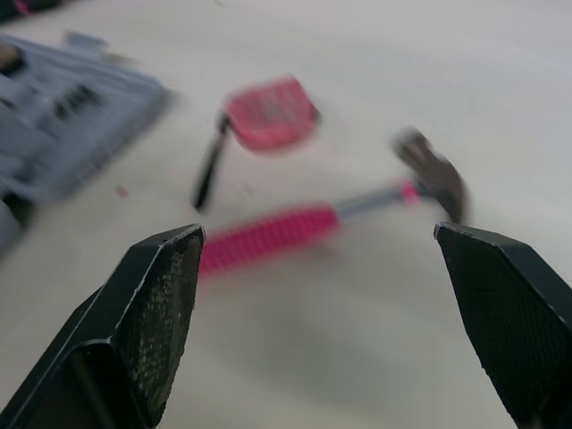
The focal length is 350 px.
Between the spot at pixel (527,400) and the spot at pixel (210,156), the greater distance from the camera belongs to the spot at pixel (210,156).
The photo places the spot at pixel (515,346) at a depth of 6.7 cm.
The segment joining the spot at pixel (527,400) and the spot at pixel (107,190) has a length of 22.2 cm.
The segment joining the spot at pixel (210,156) and the spot at pixel (76,134) has a length of 9.5 cm.
